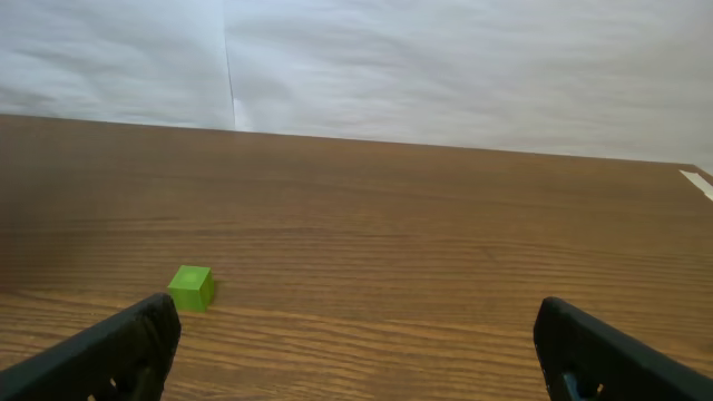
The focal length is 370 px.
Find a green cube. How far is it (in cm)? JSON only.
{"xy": [192, 283], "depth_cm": 30.5}
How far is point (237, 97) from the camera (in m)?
0.611
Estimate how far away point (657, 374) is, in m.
0.063
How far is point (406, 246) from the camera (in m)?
0.401
